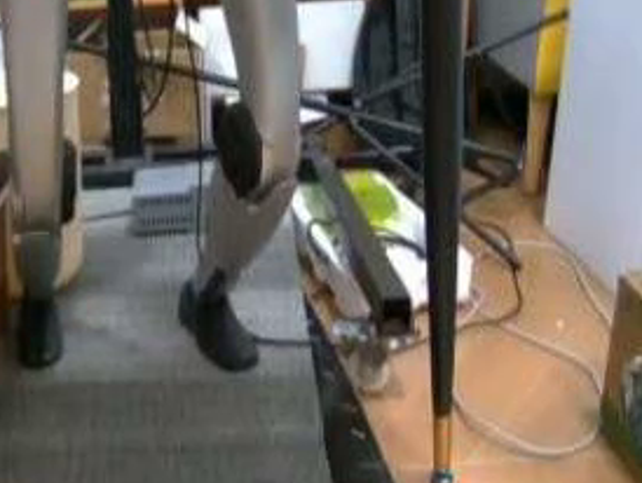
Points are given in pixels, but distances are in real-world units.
d(the spot at pixel (364, 383), the spot at pixel (556, 439))	0.3 m
camera-to-spot at pixel (622, 226) distance	1.5 m
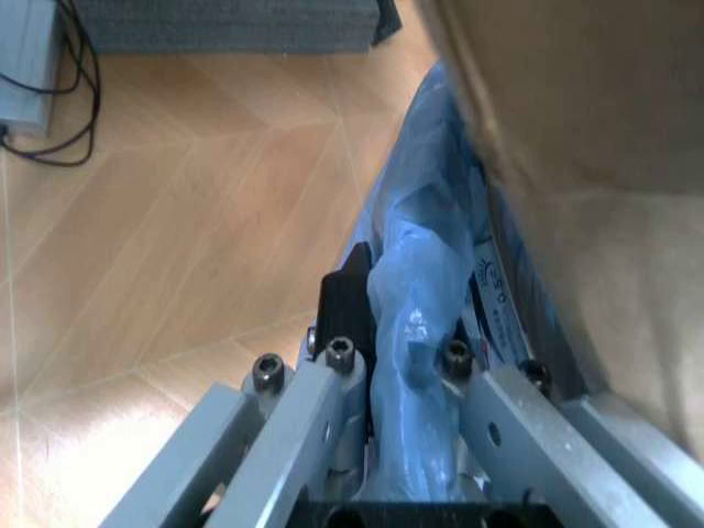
d(the spot at pixel (175, 297), the spot at pixel (132, 55))	0.5 m
camera-to-spot at pixel (65, 501) distance	0.6 m
